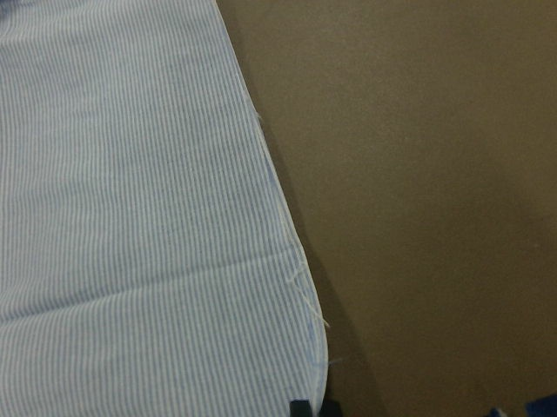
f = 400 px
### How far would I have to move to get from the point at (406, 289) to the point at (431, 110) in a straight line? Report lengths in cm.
8.7 centimeters.

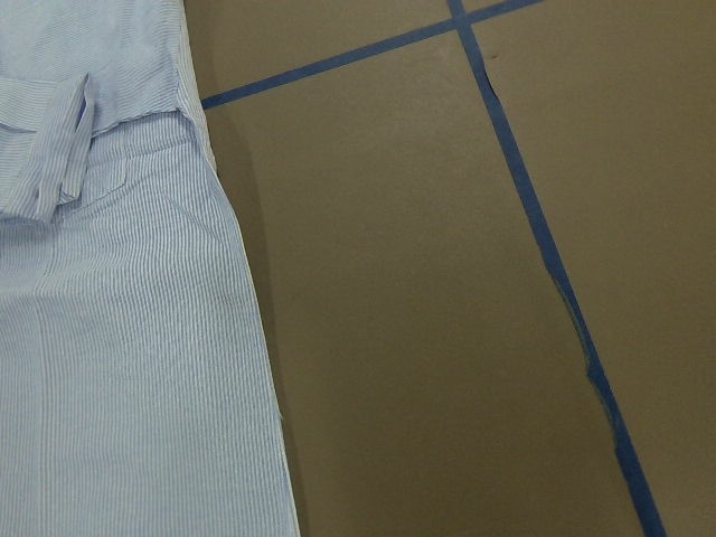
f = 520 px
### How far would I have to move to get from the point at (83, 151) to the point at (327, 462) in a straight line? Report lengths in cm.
28.9 centimeters.

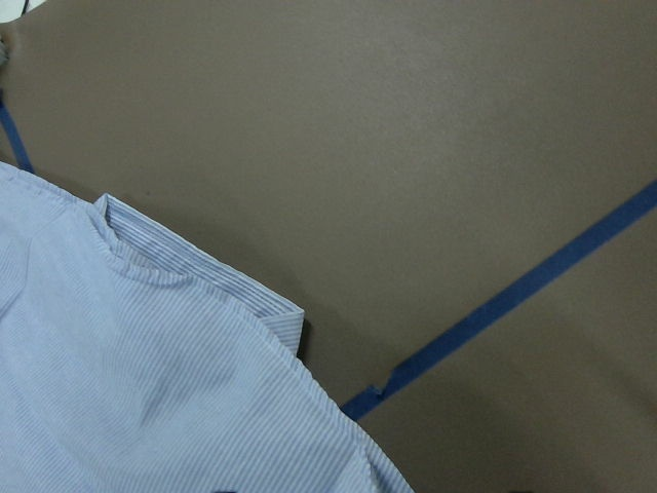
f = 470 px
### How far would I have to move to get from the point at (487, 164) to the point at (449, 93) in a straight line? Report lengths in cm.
4.7 centimeters.

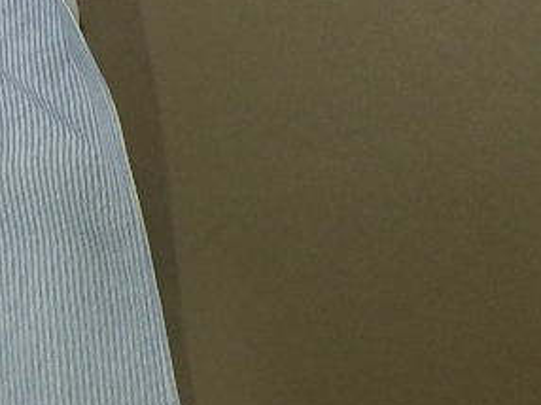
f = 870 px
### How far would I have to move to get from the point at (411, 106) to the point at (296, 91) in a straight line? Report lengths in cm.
4.5 centimeters.

